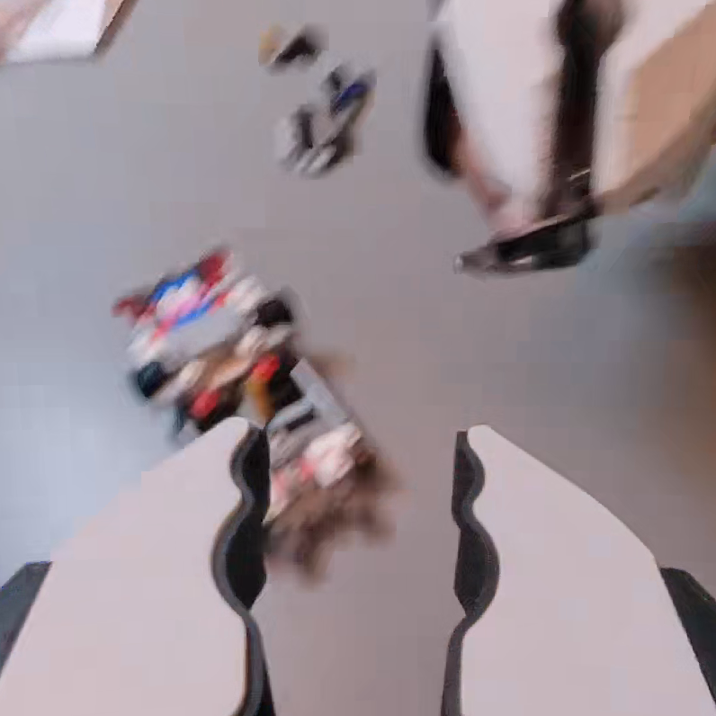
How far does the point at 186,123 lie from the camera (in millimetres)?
385

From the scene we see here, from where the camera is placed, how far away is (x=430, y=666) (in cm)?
20.0

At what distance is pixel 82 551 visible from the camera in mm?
90

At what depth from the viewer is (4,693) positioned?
0.069 m
